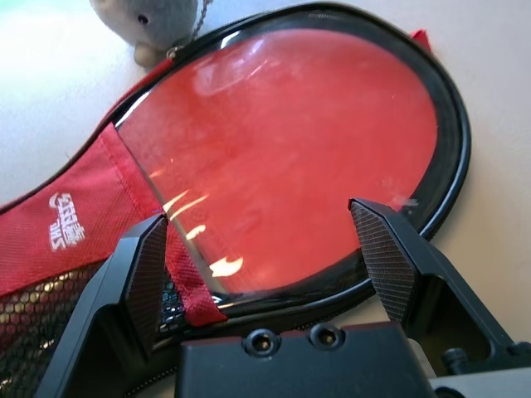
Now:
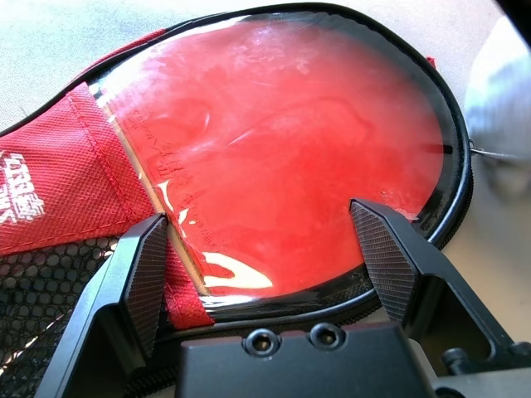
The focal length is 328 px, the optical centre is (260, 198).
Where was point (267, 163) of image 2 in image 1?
[267, 172]
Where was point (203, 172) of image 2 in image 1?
[210, 188]
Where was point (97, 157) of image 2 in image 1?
[124, 188]
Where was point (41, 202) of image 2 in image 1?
[82, 229]
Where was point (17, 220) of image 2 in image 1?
[66, 245]
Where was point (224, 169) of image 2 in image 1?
[228, 183]
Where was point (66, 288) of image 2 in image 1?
hidden
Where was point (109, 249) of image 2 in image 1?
hidden
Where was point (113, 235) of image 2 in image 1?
hidden
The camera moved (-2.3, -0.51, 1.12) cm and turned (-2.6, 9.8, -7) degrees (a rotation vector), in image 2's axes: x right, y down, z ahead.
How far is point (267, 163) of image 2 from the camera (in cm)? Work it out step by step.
Same point in image 1: (267, 172)
Lens distortion: small
Without the rotation = (267, 172) rotated by (2.6, -9.8, 7) degrees = (215, 154)
Disparity in x = 215 − 267 = -52 px
Pixels from centre = 215 − 260 = -45 px
Depth = (focal length × move right − pixels from centre × move ahead) / disparity = (328 × (-2.3) − (-45) × 1.12) / (-52) = (-754.4 − (-50.4)) / (-52) = -704 / (-52) = 13.5 cm
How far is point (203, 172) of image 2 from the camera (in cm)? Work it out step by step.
Same point in image 1: (210, 188)
Lens distortion: small
Without the rotation = (210, 188) rotated by (2.6, -9.8, 7) degrees = (153, 163)
Disparity in x = 153 − 203 = -50 px
Pixels from centre = 153 − 260 = -107 px
Depth = (focal length × move right − pixels from centre × move ahead) / disparity = (328 × (-2.3) − (-107) × 1.12) / (-50) = (-754.4 − (-119.84)) / (-50) = -634.56 / (-50) = 12.7 cm
